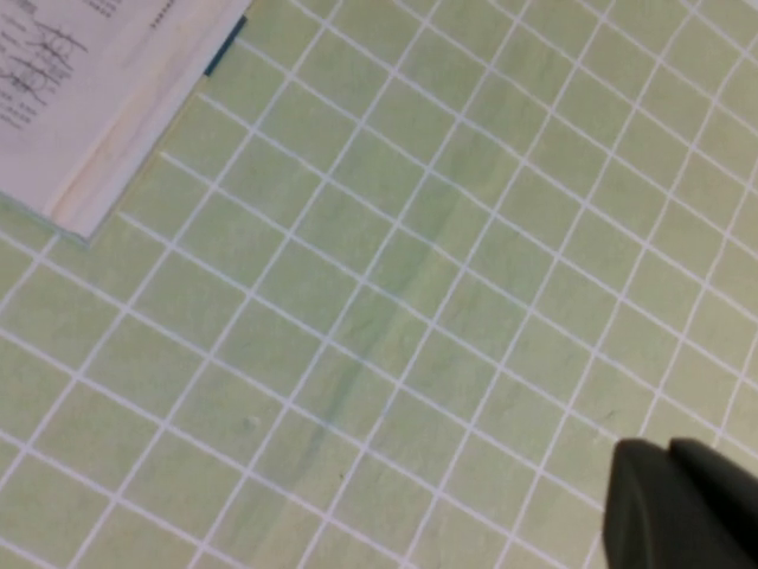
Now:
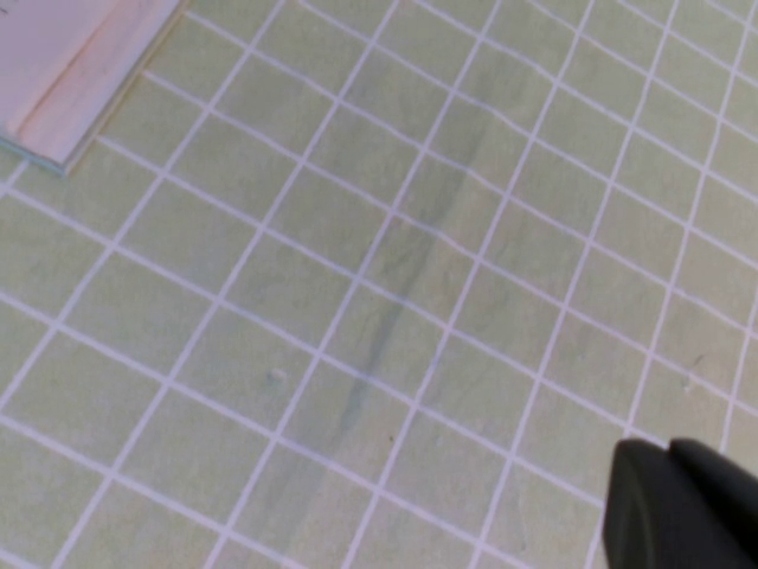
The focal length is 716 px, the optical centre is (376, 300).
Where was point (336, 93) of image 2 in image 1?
[325, 171]
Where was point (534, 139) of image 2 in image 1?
[495, 215]
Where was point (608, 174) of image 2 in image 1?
[556, 249]
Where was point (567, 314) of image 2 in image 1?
[502, 374]
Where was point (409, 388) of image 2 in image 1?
[360, 434]
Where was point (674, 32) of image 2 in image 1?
[642, 108]
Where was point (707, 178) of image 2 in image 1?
[647, 252]
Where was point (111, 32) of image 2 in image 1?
[131, 116]
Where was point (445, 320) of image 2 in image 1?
[397, 377]
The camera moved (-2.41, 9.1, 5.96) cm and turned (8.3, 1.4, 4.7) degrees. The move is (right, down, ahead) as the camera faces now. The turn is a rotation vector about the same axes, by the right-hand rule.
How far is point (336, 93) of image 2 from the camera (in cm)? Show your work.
Match in image 1: (325, 171)
Lens distortion: small
With the camera's turn undone = (325, 171) rotated by (-8.3, -1.4, -4.7) degrees = (302, 281)
Parallax in y = 281 − 93 = 188 px
Pixels from centre = 281 − 300 = -19 px
Depth = (focal length × move down − pixels from centre × move ahead) / parallax = (716 × 9.1 − (-19) × 5.96) / 188 = (6515.6 − (-113.24)) / 188 = 6628.84 / 188 = 35.3 cm
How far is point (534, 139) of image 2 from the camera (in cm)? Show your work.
Match in image 1: (495, 215)
Lens distortion: small
With the camera's turn undone = (495, 215) rotated by (-8.3, -1.4, -4.7) degrees = (473, 310)
Parallax in y = 310 − 139 = 171 px
Pixels from centre = 310 − 300 = 10 px
Depth = (focal length × move down − pixels from centre × move ahead) / parallax = (716 × 9.1 − 10 × 5.96) / 171 = (6515.6 − 59.6) / 171 = 6456 / 171 = 37.8 cm
